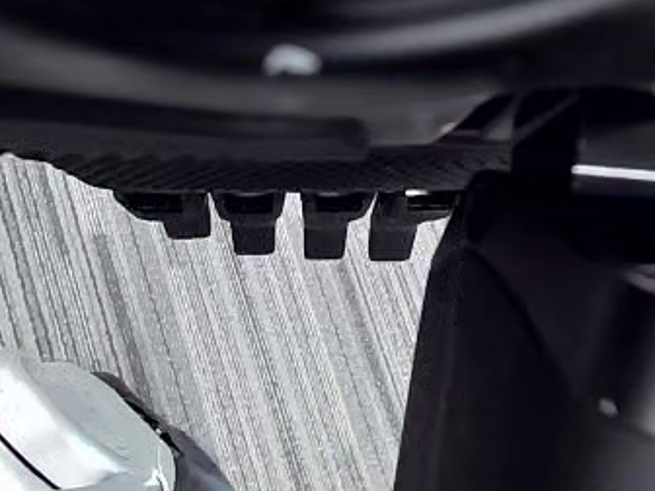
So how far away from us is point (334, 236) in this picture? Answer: around 0.136 m
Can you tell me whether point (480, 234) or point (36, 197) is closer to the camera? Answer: point (480, 234)
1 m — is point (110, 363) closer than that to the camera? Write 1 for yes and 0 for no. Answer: 1
